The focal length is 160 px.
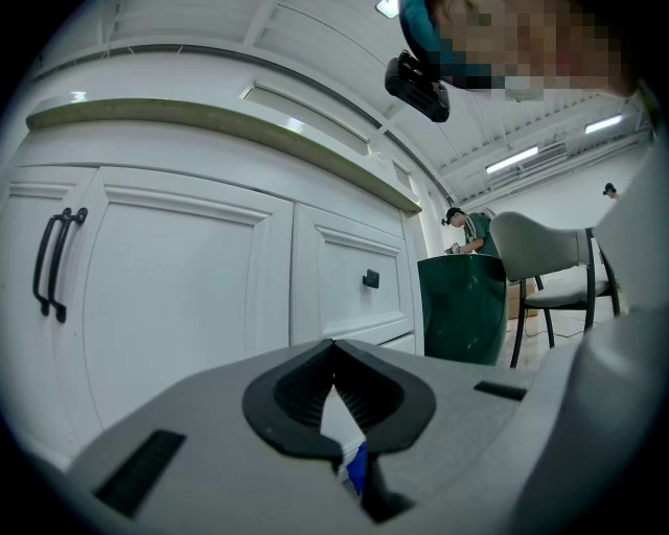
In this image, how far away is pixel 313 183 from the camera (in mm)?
248

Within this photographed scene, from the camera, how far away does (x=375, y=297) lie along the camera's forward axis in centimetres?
28.7

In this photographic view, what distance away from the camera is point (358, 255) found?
0.913 ft

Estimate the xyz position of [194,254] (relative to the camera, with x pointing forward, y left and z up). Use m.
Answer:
(0.138, 0.148, 0.012)

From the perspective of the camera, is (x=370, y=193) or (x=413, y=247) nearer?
(x=370, y=193)

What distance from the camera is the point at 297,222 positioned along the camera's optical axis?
213 millimetres

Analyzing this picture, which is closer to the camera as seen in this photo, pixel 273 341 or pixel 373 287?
pixel 273 341

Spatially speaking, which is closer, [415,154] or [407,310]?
[407,310]

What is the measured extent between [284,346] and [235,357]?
5.7 centimetres

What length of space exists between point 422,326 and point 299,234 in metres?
0.376

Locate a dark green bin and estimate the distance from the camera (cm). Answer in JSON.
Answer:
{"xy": [462, 308], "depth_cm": 65.7}

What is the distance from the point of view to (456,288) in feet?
2.240

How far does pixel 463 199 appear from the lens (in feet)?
10.907

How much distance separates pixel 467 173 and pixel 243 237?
4.235 meters

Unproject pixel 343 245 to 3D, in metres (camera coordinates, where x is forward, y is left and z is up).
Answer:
(0.261, -0.018, 0.034)

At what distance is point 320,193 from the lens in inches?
9.93

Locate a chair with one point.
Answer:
[543,257]

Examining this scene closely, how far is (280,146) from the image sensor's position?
21.6 centimetres

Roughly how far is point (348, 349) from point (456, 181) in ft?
13.986
